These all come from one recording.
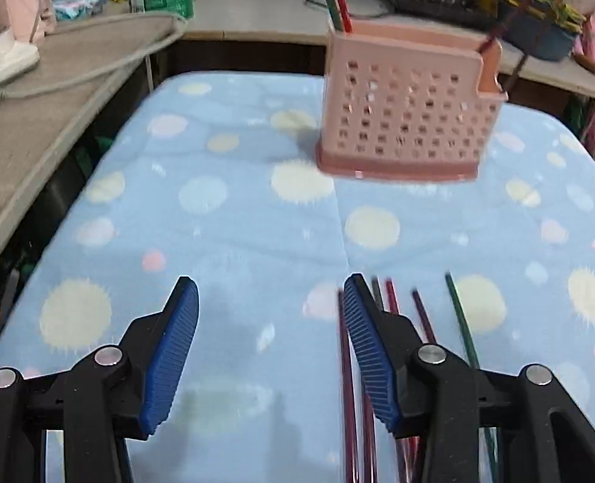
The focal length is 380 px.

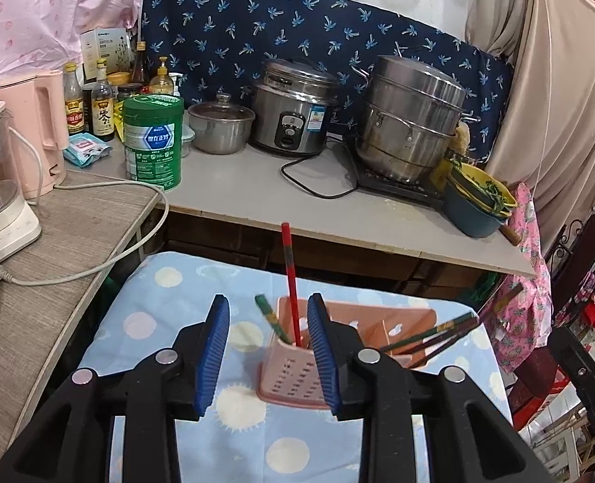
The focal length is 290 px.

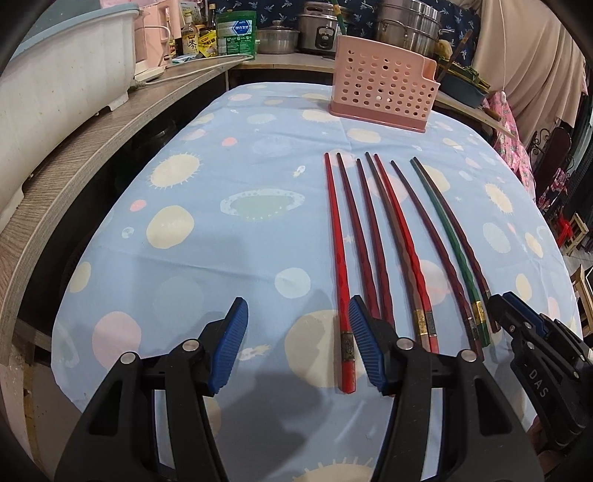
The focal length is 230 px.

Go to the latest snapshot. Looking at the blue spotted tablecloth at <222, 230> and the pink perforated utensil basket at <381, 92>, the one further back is the pink perforated utensil basket.
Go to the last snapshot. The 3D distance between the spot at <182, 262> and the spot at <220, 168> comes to 119 millimetres.
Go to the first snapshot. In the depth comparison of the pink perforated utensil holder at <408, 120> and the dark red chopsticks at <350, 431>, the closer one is the dark red chopsticks.
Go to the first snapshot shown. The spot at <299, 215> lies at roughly 333 millimetres from the camera.
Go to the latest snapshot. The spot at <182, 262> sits 159 millimetres from the camera.
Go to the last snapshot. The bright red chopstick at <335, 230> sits 184 millimetres from the camera.
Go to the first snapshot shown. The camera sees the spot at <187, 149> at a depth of 383 millimetres.
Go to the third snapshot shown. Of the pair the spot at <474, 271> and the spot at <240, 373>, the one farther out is the spot at <474, 271>.
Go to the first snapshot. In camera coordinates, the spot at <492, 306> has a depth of 279 millimetres.
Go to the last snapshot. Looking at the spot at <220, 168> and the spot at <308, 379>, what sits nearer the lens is the spot at <308, 379>.
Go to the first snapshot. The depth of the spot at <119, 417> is 65 millimetres.
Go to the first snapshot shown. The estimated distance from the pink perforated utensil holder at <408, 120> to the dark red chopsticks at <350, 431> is 265 millimetres.
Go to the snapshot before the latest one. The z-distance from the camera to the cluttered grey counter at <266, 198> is 622 millimetres.
